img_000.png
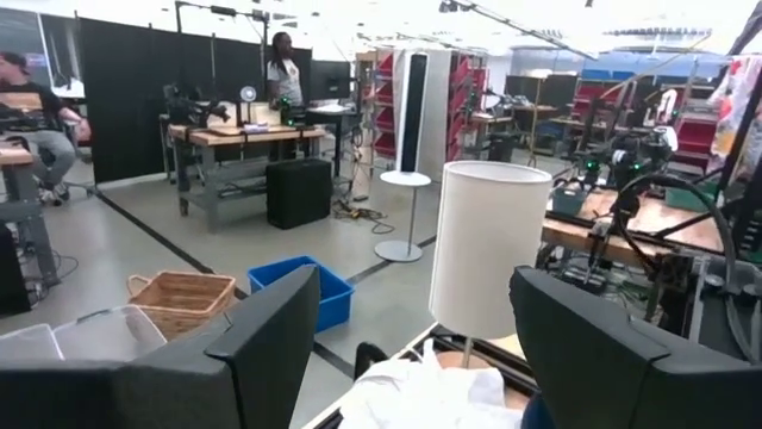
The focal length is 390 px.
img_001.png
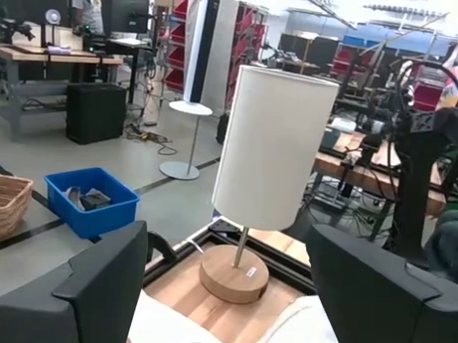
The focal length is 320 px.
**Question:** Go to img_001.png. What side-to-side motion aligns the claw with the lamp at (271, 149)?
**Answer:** Right by 94 millimetres

